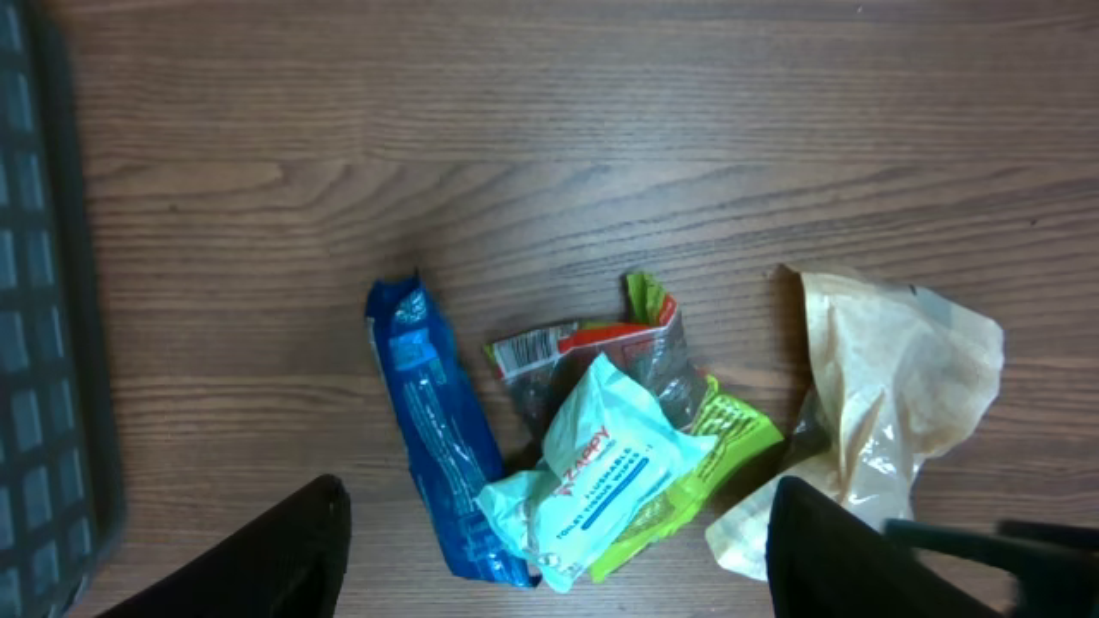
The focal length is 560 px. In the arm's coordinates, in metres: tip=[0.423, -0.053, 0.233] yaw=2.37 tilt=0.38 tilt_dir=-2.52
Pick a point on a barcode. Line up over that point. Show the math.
Barcode: at (524, 352)
Where the gripper would land: (522, 336)
Error right in the image ~ 0.001 m
Error up in the image ~ -0.009 m
Image right, in the arm's axes = (cos(yaw), sin(yaw)) = (cos(2.37), sin(2.37)) = (-0.717, 0.697)
Image up, in the arm's axes = (-sin(yaw), cos(yaw)) = (-0.697, -0.717)
Move = error right * image right + error up * image up = 0.001 * (-0.717, 0.697) + (-0.009) * (-0.697, -0.717) = (0.006, 0.007) m
Goal = tip + move = (0.423, -0.053) + (0.006, 0.007) = (0.429, -0.046) m
Length of the move = sqrt(0.006**2 + 0.007**2) = 0.009 m
Lined up already (within 0.02 m)? 0.009 < 0.02, so yes
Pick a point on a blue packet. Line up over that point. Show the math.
Blue packet: at (455, 462)
Where the gripper would land: (522, 336)
Error right in the image ~ -0.036 m
Error up in the image ~ -0.067 m
Image right, in the arm's axes = (cos(yaw), sin(yaw)) = (cos(2.37), sin(2.37)) = (-0.717, 0.697)
Image up, in the arm's axes = (-sin(yaw), cos(yaw)) = (-0.697, -0.717)
Move = error right * image right + error up * image up = -0.036 * (-0.717, 0.697) + (-0.067) * (-0.697, -0.717) = (0.073, 0.023) m
Goal = tip + move = (0.423, -0.053) + (0.073, 0.023) = (0.496, -0.030) m
Length of the move = sqrt(0.073**2 + 0.023**2) = 0.077 m
Lined up already (within 0.02 m)? 0.077 >= 0.02, so no
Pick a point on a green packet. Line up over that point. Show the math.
Green packet: at (727, 419)
Where the gripper would land: (522, 336)
Error right in the image ~ 0.121 m
Error up in the image ~ -0.050 m
Image right, in the arm's axes = (cos(yaw), sin(yaw)) = (cos(2.37), sin(2.37)) = (-0.717, 0.697)
Image up, in the arm's axes = (-sin(yaw), cos(yaw)) = (-0.697, -0.717)
Move = error right * image right + error up * image up = 0.121 * (-0.717, 0.697) + (-0.050) * (-0.697, -0.717) = (-0.052, 0.120) m
Goal = tip + move = (0.423, -0.053) + (-0.052, 0.120) = (0.371, 0.067) m
Length of the move = sqrt((-0.052)**2 + 0.120**2) = 0.131 m
Lined up already (within 0.02 m)? 0.131 >= 0.02, so no
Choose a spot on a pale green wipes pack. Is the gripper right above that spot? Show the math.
Pale green wipes pack: at (562, 507)
Where the gripper would land: (522, 336)
Error right in the image ~ 0.019 m
Error up in the image ~ -0.078 m
Image right, in the arm's axes = (cos(yaw), sin(yaw)) = (cos(2.37), sin(2.37)) = (-0.717, 0.697)
Image up, in the arm's axes = (-sin(yaw), cos(yaw)) = (-0.697, -0.717)
Move = error right * image right + error up * image up = 0.019 * (-0.717, 0.697) + (-0.078) * (-0.697, -0.717) = (0.041, 0.069) m
Goal = tip + move = (0.423, -0.053) + (0.041, 0.069) = (0.464, 0.016) m
Length of the move = sqrt(0.041**2 + 0.069**2) = 0.080 m
Lined up (within 0.02 m)? 0.080 >= 0.02, so no
